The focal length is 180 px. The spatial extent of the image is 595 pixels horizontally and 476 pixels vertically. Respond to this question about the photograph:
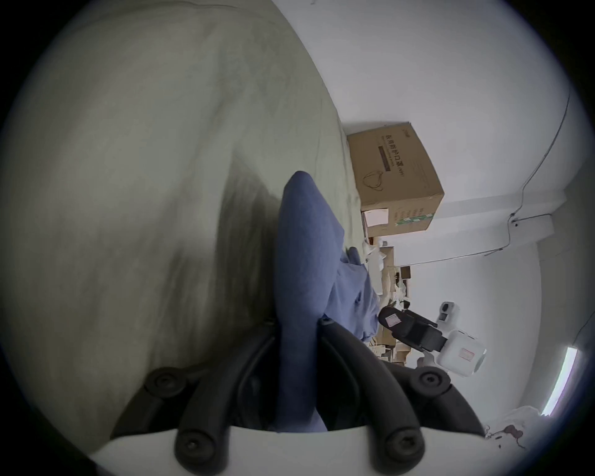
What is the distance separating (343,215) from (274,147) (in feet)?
0.856

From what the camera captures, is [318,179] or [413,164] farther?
[413,164]

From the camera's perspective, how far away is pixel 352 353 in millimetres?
61

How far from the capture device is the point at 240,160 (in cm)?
9.4

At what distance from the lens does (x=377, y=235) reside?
1.283m

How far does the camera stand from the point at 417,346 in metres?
0.196

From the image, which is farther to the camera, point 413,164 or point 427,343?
point 413,164

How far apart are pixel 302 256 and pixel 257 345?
0.050 metres

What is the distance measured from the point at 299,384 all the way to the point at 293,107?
0.265m

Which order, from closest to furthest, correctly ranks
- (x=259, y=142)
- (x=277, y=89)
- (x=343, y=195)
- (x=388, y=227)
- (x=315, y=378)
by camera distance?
(x=315, y=378) → (x=259, y=142) → (x=277, y=89) → (x=343, y=195) → (x=388, y=227)

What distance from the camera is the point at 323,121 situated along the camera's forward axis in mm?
353

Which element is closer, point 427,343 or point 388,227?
point 427,343

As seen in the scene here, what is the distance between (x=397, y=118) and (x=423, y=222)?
0.733m

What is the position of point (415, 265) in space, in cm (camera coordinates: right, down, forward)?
(232.8, 53.5, 298.2)

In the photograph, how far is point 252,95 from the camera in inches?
4.09

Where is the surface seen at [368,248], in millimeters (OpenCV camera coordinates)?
(324, 44, 764)

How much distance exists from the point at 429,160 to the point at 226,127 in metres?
1.139

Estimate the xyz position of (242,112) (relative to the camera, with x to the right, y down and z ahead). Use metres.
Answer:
(-0.037, -0.085, 0.095)

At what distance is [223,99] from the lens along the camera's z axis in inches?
3.08

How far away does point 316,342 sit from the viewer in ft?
0.260

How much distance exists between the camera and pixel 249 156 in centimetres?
10.2

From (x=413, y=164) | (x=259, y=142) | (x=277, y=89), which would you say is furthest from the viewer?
(x=413, y=164)

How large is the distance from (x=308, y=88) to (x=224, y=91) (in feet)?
1.045
